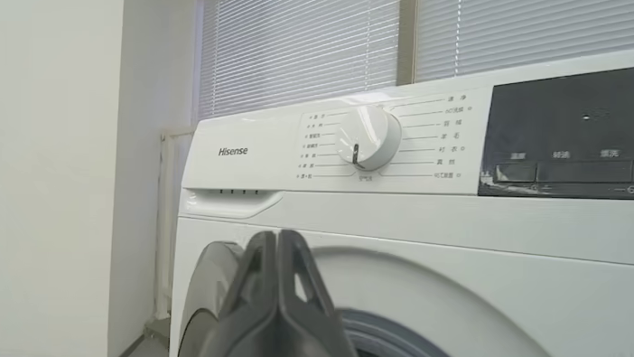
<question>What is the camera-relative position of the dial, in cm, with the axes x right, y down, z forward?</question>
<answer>(7.9, -2.9, 32.7)</answer>
